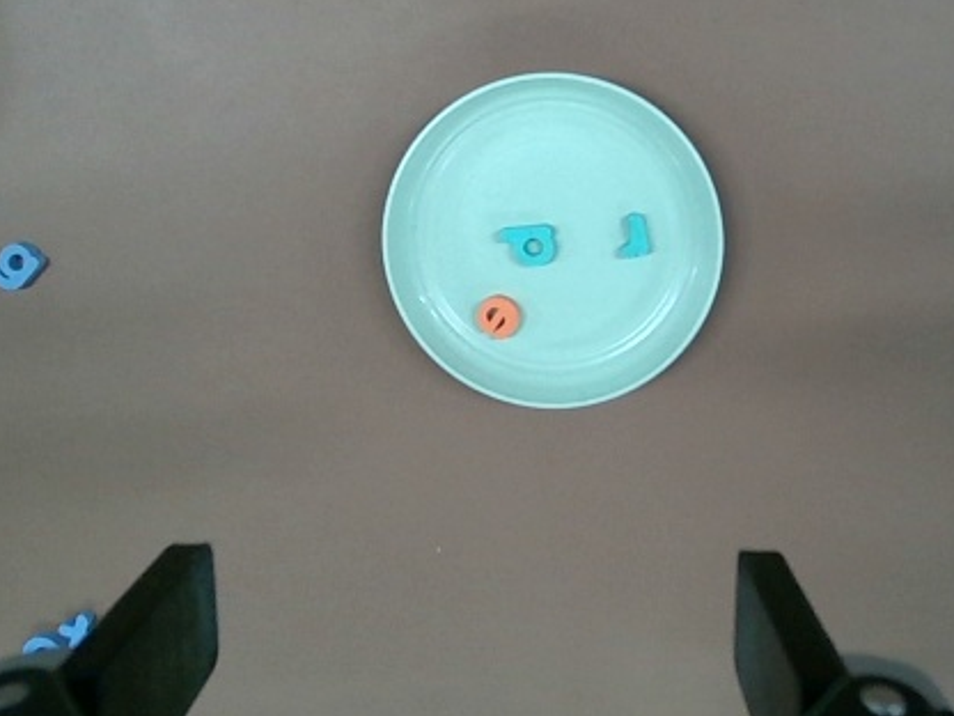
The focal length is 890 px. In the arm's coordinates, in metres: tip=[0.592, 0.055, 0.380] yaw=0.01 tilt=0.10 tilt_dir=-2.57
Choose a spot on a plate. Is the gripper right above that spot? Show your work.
Plate: pixel (553, 232)
Going straight down, the gripper lands at: (573, 238)
Offset right in the image ≈ -0.012 m
Offset up in the image ≈ 0.004 m
Image right, in the arm's axes = (cos(yaw), sin(yaw)) = (cos(0.01), sin(0.01)) = (1.000, 0.010)
Image up, in the arm's axes = (-sin(yaw), cos(yaw)) = (-0.010, 1.000)
Move = offset right × image right + offset up × image up = -0.012 × (1.000, 0.010) + 0.004 × (-0.010, 1.000) = (-0.012, 0.004) m
New position = tip + move = (0.592, 0.055) + (-0.012, 0.004) = (0.580, 0.059) m
Length of the move = √((-0.012)² + 0.004²) = 0.013 m
Lined up (within 0.02 m)? 0.013 < 0.02, so yes
